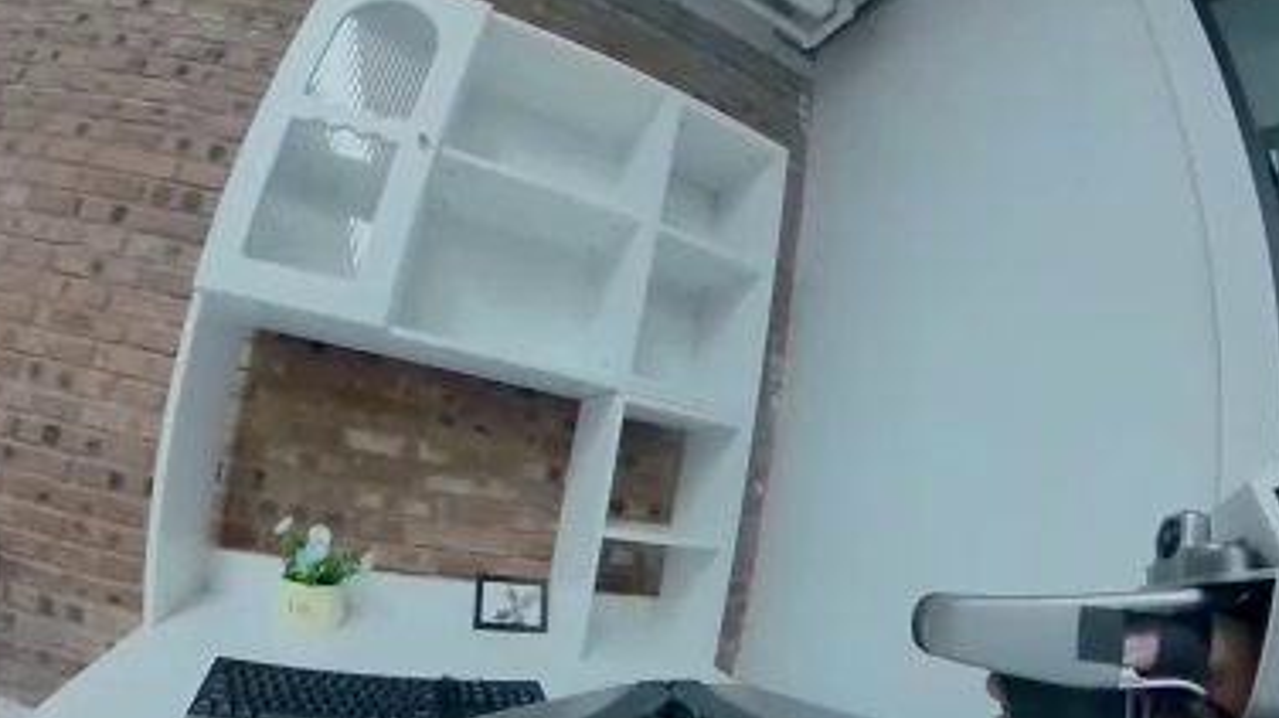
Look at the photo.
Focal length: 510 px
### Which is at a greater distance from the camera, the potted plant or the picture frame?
The picture frame

